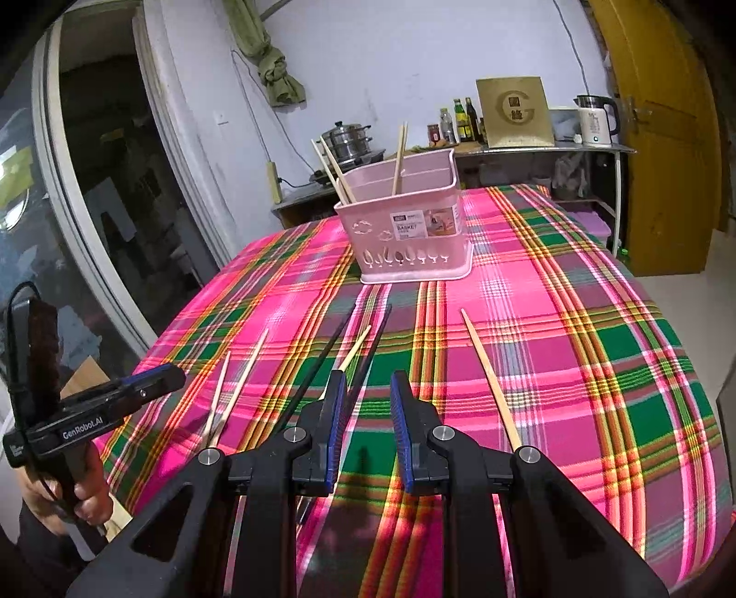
> Which of point [518, 388] and point [382, 333] is at the greater distance from the camera?
Options: point [518, 388] | point [382, 333]
point [382, 333]
> Say how far point [520, 92] is from point [538, 340].
Options: 71.3 centimeters | 111.1 centimeters
111.1 centimeters
> What's the depth to point [186, 278]?
Options: 128.3 centimeters | 252.2 centimeters | 495.9 centimeters | 975.0 centimeters
252.2 centimeters
> What distance is point [520, 92] from the camera at?
Options: 73.1 centimeters | 133.5 centimeters
73.1 centimeters
